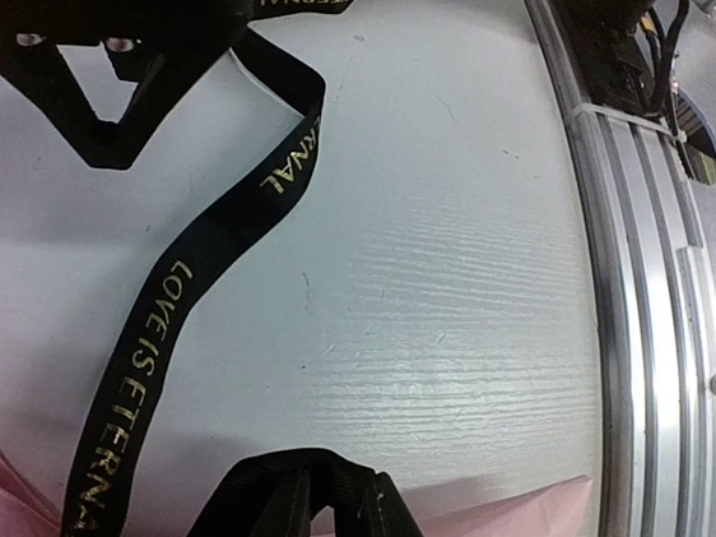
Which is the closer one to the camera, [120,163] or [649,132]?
[120,163]

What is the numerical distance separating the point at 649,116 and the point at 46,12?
0.327m

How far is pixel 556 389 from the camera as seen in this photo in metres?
0.186

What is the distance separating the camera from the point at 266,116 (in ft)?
0.665

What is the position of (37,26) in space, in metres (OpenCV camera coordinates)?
(-0.066, -0.050, 0.063)

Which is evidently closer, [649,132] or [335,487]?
[335,487]

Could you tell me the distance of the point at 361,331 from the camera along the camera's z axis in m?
0.178

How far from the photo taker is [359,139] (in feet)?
0.682

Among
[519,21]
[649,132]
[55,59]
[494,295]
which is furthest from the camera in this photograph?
[519,21]

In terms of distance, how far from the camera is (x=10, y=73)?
0.245 feet

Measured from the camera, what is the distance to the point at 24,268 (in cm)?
15.7

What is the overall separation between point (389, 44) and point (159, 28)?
193 mm

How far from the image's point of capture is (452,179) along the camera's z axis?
0.691ft

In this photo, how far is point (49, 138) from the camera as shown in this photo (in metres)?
0.178

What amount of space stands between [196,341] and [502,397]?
5.23 inches

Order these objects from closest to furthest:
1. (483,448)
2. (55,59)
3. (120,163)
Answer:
(55,59) → (120,163) → (483,448)

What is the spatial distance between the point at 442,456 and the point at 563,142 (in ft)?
0.626

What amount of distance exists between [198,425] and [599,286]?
0.204 m

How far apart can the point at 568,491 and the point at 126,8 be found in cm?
17.4

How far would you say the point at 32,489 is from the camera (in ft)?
0.423

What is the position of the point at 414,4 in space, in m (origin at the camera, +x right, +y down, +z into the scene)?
(0.039, -0.176, 0.253)

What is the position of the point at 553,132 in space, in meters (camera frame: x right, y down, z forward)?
(0.119, -0.082, 0.237)
